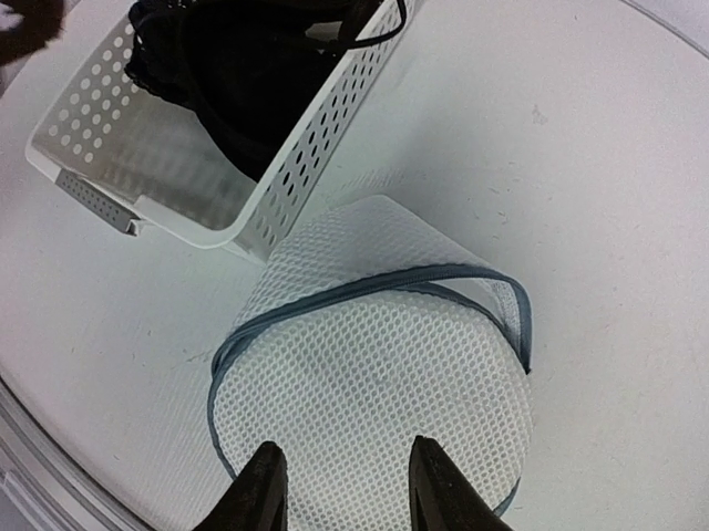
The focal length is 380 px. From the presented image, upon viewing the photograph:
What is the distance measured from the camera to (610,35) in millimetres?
292

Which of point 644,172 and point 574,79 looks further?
point 574,79

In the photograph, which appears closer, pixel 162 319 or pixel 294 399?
pixel 294 399

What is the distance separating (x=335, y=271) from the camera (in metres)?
0.156

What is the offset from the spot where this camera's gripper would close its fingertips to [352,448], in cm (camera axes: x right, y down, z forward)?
(0.2, 3.7, 7.6)

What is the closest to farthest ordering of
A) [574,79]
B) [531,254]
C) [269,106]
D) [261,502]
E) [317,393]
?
[261,502] < [317,393] < [269,106] < [531,254] < [574,79]

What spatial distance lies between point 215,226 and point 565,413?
0.279 metres

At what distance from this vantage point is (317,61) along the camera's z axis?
223 mm

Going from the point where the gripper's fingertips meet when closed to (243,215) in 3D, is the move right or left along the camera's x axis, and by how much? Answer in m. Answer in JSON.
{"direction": "left", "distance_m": 0.049}

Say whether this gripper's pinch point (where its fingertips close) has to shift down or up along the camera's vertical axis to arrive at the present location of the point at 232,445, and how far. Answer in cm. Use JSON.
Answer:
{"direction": "down", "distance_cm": 4.0}

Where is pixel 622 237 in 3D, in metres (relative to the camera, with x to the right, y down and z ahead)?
(0.213, -0.023, 0.242)

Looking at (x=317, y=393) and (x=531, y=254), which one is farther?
(x=531, y=254)

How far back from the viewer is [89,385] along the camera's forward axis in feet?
0.795

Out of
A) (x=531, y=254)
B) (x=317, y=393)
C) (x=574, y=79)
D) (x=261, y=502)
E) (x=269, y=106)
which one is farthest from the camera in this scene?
(x=574, y=79)

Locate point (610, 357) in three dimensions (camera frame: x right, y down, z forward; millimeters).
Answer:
(189, 65, 222)

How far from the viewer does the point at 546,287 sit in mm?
238

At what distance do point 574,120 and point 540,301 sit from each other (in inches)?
6.44

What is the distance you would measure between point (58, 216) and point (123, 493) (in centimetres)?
24.8

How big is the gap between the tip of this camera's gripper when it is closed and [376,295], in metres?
0.078

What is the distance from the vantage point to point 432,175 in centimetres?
26.2

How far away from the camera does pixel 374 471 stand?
0.168m

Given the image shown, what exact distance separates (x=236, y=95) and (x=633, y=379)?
1.081ft

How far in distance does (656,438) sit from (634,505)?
2.15 inches

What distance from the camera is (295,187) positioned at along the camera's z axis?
0.747 feet

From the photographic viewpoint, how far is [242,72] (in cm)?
19.9

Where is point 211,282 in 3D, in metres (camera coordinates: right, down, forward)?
(-0.095, 0.011, 0.254)
